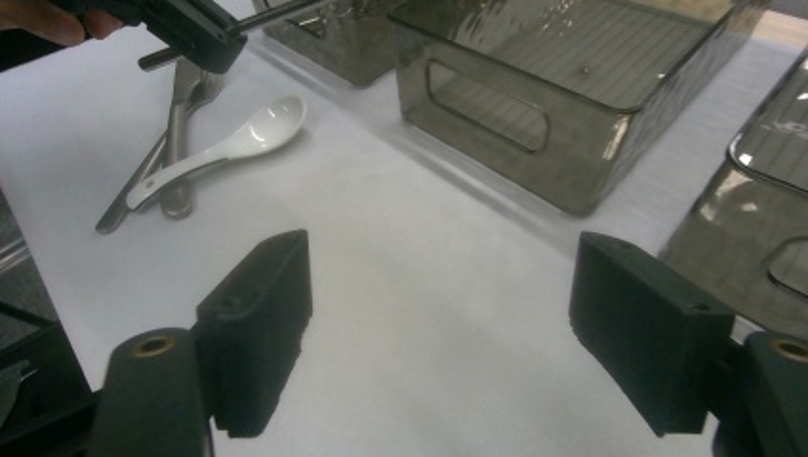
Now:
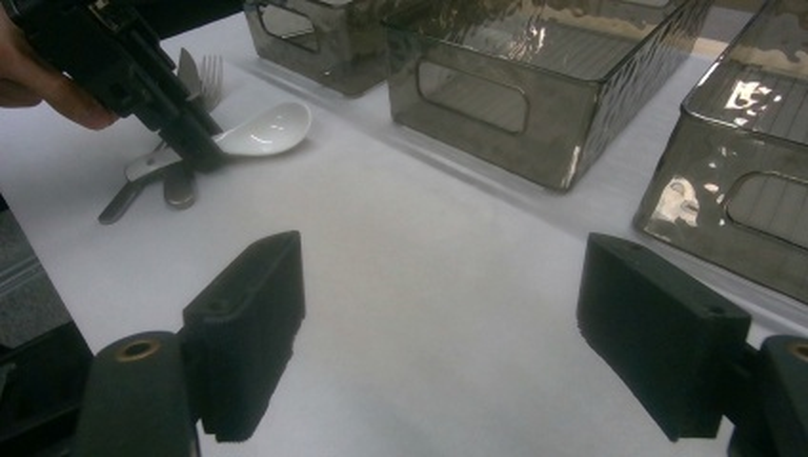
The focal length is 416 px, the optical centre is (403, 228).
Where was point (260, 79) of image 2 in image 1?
[264, 61]
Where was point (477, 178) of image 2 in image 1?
[489, 193]
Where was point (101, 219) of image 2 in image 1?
[98, 229]
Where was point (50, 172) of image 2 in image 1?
[51, 169]
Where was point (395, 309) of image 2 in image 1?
[390, 350]
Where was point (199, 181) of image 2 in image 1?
[196, 189]
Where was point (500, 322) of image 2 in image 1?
[499, 373]
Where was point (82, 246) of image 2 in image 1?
[80, 257]
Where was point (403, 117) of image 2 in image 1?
[412, 115]
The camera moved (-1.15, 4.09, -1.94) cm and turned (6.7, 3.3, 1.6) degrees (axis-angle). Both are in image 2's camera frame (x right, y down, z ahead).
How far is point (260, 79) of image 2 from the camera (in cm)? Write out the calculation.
Match in image 1: (264, 61)
Lens distortion: small
Without the rotation = (264, 61) rotated by (-6.7, -3.3, -1.6) degrees = (239, 116)
Disparity in y = 116 - 79 = 37 px
Pixels from centre = 116 - 228 = -112 px
Depth = (focal length * move down - pixels from centre * move ahead) / disparity = (416 * 4.09 - (-112) * (-1.94)) / 37 = (1701.44 - 217.28) / 37 = 1484.16 / 37 = 40.1 cm
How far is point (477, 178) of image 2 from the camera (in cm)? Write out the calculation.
Match in image 1: (489, 193)
Lens distortion: small
Without the rotation = (489, 193) rotated by (-6.7, -3.3, -1.6) degrees = (464, 240)
Disparity in y = 240 - 178 = 62 px
Pixels from centre = 240 - 228 = 12 px
Depth = (focal length * move down - pixels from centre * move ahead) / disparity = (416 * 4.09 - 12 * (-1.94)) / 62 = (1701.44 - (-23.28)) / 62 = 1724.72 / 62 = 27.8 cm
